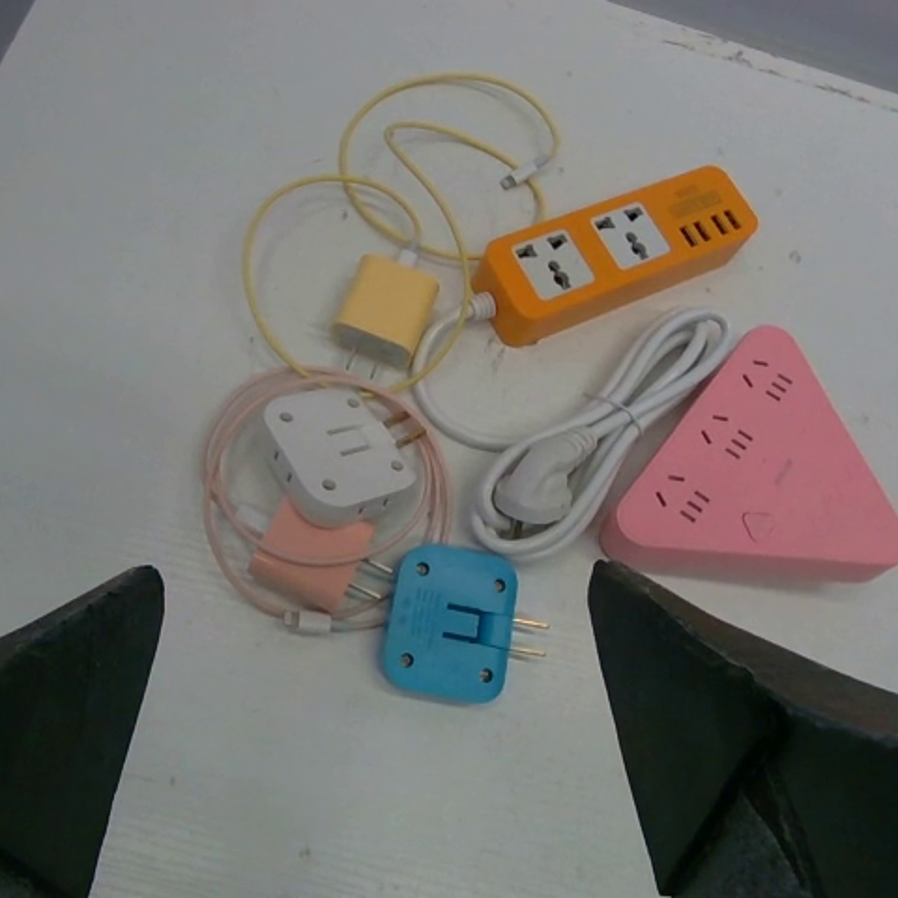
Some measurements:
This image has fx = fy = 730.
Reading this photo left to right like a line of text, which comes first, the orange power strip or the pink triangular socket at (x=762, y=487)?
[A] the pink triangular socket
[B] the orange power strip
B

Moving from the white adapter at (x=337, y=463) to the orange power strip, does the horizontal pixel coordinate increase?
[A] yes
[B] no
A

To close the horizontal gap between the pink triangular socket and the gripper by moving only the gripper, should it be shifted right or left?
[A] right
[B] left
A

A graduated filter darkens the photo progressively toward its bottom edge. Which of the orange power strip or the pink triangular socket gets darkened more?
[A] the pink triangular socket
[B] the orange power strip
A

